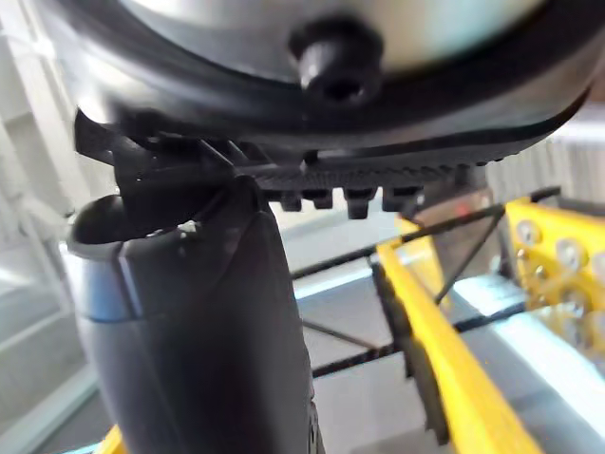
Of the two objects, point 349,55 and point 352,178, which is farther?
point 352,178

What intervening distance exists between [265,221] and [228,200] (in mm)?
12

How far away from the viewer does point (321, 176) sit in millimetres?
79

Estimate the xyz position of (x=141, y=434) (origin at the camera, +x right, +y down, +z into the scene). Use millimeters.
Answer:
(-36, 46, 63)

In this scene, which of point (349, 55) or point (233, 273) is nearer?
point (349, 55)

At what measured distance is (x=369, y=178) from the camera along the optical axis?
0.08m

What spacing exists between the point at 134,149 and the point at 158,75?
2.4 cm

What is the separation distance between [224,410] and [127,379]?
2.2 cm

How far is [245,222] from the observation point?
6.9cm

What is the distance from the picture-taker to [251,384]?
0.07m

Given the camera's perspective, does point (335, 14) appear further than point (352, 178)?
No

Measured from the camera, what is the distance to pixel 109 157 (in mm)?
69

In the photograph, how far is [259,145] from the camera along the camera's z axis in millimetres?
64

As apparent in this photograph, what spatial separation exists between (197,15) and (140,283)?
4.7 centimetres

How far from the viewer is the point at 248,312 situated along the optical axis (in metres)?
0.07

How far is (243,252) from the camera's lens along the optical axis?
67 mm

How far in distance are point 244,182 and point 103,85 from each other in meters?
0.03

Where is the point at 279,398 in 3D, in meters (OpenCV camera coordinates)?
(-0.006, 0.045, 0.075)

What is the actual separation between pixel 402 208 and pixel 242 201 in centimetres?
6.4

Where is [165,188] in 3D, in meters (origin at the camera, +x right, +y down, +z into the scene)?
(-0.032, -0.009, 0.069)

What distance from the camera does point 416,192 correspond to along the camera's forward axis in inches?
3.79
